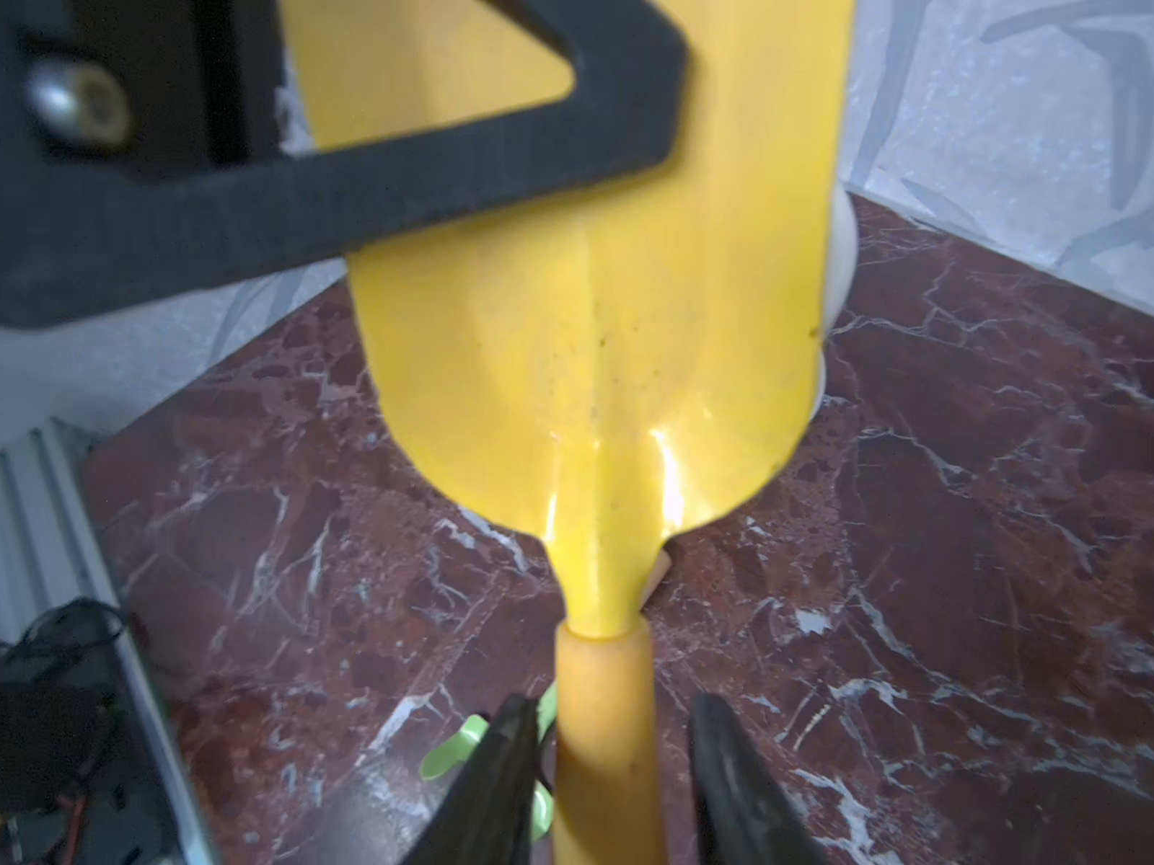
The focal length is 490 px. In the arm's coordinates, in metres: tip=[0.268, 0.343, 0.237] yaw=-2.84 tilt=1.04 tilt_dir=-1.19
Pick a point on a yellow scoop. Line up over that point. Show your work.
Yellow scoop: pixel (591, 331)
Spot straight below the gripper: (613, 714)
Error right in the picture ≈ 0.003 m
Error up in the picture ≈ 0.047 m
Picture right, in the arm's axes = (cos(yaw), sin(yaw)) = (cos(-2.84), sin(-2.84)) = (-0.955, -0.297)
Picture up, in the arm's axes = (-sin(yaw), cos(yaw)) = (0.297, -0.955)
Move = error right · picture right + error up · picture up = 0.003 · (-0.955, -0.297) + 0.047 · (0.297, -0.955) = (0.011, -0.046) m
Goal = tip + move = (0.268, 0.343) + (0.011, -0.046) = (0.279, 0.297) m
Length of the move = √(0.011² + (-0.046)²) = 0.047 m
Lined up already (within 0.02 m)? 0.047 ≥ 0.02, so no
